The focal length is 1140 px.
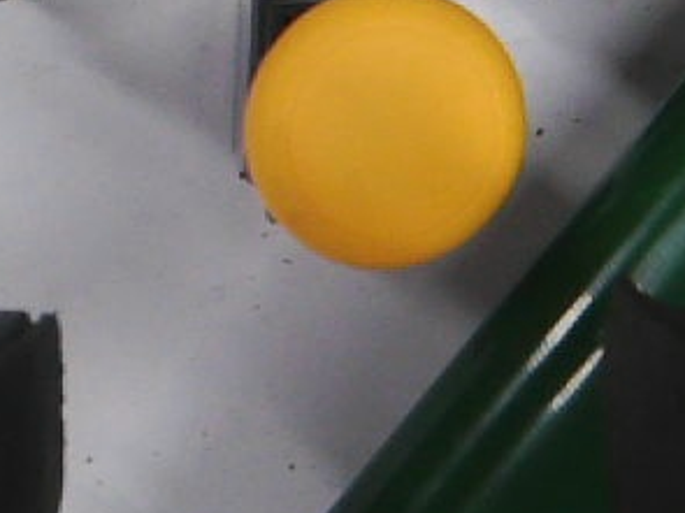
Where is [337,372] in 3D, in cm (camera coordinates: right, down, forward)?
(-0.1, 2.4, 23.9)

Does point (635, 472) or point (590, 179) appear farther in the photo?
point (590, 179)

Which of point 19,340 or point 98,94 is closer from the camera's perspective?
point 19,340

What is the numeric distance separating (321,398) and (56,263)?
60 millimetres

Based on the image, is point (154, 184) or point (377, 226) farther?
point (154, 184)

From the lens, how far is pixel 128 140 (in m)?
0.22

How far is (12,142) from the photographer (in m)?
0.22

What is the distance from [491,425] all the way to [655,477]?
57 millimetres

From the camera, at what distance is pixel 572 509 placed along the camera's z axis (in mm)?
176

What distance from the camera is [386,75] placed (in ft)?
0.49

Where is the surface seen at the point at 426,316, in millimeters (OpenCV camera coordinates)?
(17, 12, 239)

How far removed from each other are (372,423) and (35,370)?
0.447 feet

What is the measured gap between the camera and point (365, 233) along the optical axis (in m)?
0.15

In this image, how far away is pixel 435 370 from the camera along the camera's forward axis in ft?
0.80

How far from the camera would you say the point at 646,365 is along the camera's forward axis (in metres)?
0.12

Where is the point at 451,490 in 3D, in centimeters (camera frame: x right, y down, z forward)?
(1.6, 3.4, 17.3)

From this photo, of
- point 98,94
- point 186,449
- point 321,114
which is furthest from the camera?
point 186,449

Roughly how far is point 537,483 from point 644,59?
10.1cm

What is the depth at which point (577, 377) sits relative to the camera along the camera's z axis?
17.2cm

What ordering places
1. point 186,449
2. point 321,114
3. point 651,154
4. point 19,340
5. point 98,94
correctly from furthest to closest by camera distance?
point 186,449
point 98,94
point 651,154
point 321,114
point 19,340

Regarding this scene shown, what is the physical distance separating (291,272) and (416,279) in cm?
2.6

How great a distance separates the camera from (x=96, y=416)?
0.761ft

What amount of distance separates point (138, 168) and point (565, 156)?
0.287 feet
